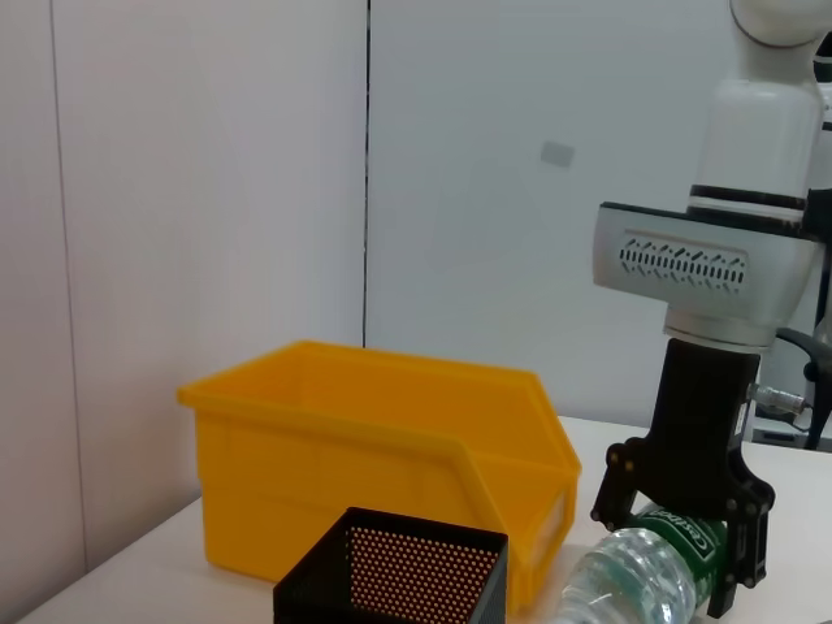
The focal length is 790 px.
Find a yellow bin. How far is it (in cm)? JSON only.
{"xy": [316, 429], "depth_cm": 43.7}
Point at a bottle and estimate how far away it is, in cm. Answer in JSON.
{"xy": [648, 575], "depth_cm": 38.5}
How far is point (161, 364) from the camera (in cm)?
56.9
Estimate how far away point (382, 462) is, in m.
0.43
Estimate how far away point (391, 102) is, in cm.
81.3
